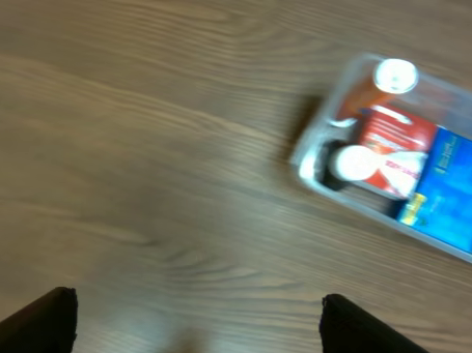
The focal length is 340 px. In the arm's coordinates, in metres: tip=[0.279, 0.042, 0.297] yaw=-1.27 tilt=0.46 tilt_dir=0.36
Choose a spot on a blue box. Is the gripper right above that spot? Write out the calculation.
Blue box: at (467, 169)
Going straight down, the gripper lands at: (204, 218)
Gap right in the image ≈ 0.277 m
Gap up in the image ≈ 0.058 m
Image right, in the arm's axes = (cos(yaw), sin(yaw)) = (cos(-1.27), sin(-1.27)) = (0.296, -0.955)
Image up, in the arm's axes = (-sin(yaw), cos(yaw)) = (0.955, 0.296)
Move = gap right × image right + gap up × image up = 0.277 × (0.296, -0.955) + 0.058 × (0.955, 0.296) = (0.137, -0.247) m
Goal = tip + move = (0.279, 0.042) + (0.137, -0.247) = (0.416, -0.205) m
Distance to move = √(0.137² + (-0.247)²) = 0.282 m
Lined up (within 0.02 m)? 0.282 ≥ 0.02, so no
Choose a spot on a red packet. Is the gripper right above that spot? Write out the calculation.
Red packet: at (397, 134)
Going straight down, the gripper lands at: (204, 218)
Gap right in the image ≈ 0.205 m
Gap up in the image ≈ 0.095 m
Image right, in the arm's axes = (cos(yaw), sin(yaw)) = (cos(-1.27), sin(-1.27)) = (0.296, -0.955)
Image up, in the arm's axes = (-sin(yaw), cos(yaw)) = (0.955, 0.296)
Move = gap right × image right + gap up × image up = 0.205 × (0.296, -0.955) + 0.095 × (0.955, 0.296) = (0.151, -0.168) m
Goal = tip + move = (0.279, 0.042) + (0.151, -0.168) = (0.430, -0.126) m
Distance to move = √(0.151² + (-0.168)²) = 0.226 m
Lined up (within 0.02 m)? 0.226 ≥ 0.02, so no
